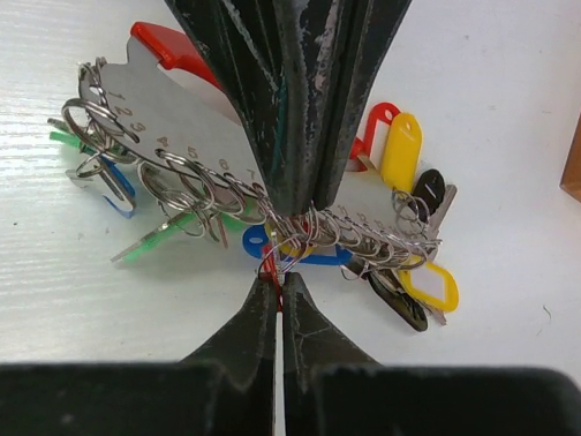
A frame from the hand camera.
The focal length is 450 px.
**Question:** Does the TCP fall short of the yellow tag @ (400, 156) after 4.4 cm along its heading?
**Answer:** Yes

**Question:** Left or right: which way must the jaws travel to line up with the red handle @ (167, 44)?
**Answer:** To center on the red handle @ (167, 44), the arm must translate left.

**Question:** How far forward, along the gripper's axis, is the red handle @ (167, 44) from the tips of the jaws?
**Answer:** The forward distance from the fingertips along the gripper's axis to the red handle @ (167, 44) is 6.7 cm.

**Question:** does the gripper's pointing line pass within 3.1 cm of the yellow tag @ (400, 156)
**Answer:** No

